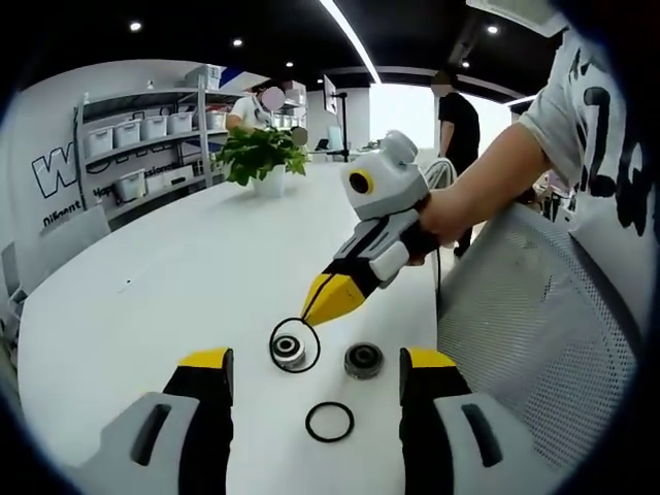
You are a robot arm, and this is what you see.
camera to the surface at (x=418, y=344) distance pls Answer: 0.239 m from the camera.
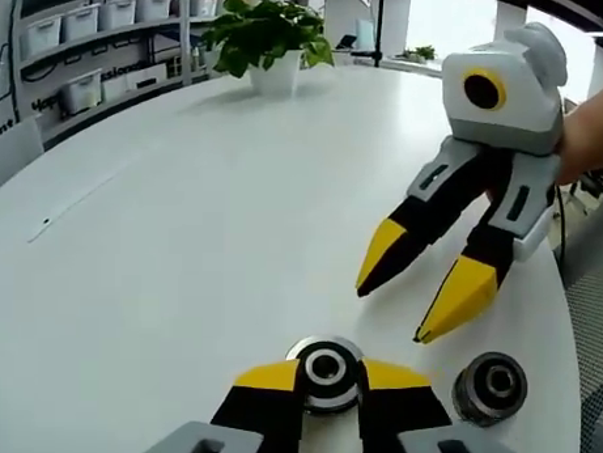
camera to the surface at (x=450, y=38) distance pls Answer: 3.665 m from the camera.
